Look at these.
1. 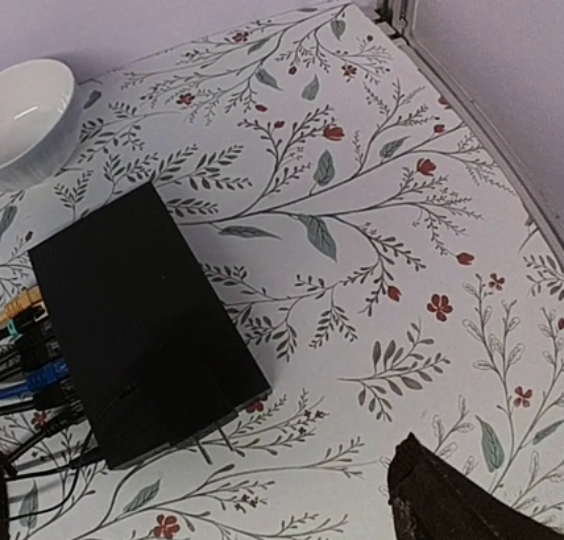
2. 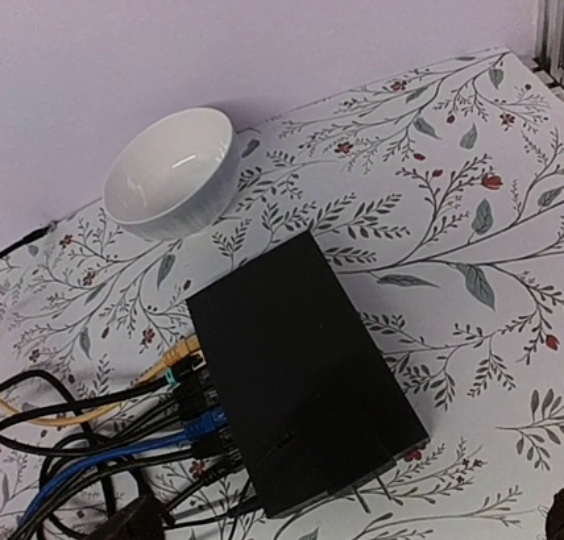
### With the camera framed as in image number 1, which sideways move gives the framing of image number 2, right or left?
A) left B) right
A

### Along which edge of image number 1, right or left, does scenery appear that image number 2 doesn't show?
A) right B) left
A

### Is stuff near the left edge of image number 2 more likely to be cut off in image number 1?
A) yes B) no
A

